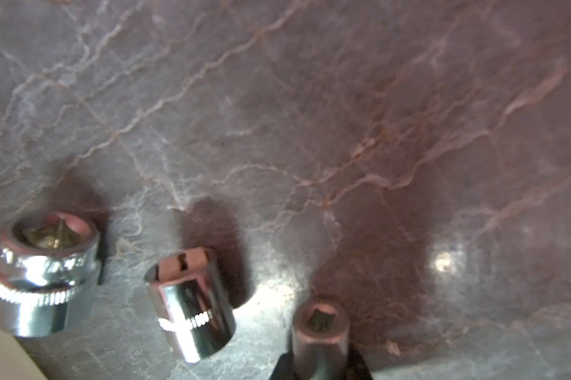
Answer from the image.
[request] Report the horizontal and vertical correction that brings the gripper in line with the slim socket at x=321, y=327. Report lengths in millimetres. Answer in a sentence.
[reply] For a straight-on approach to the slim socket at x=321, y=327, shift the end effector 0 mm right and 26 mm up.
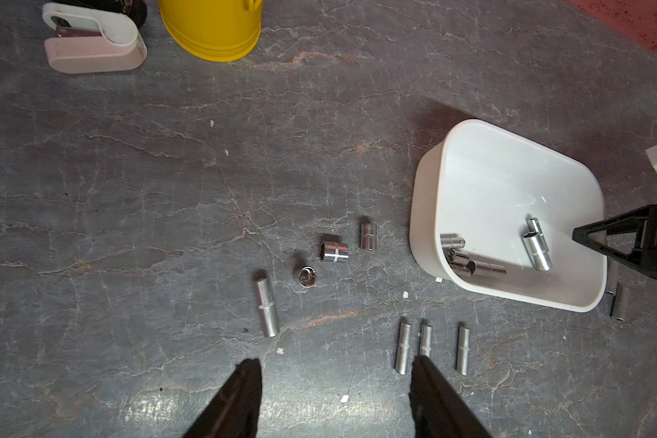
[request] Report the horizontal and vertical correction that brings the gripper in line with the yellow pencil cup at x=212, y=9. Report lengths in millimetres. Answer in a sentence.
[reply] For a straight-on approach to the yellow pencil cup at x=212, y=9, shift the end effector 96 mm left and 122 mm up.
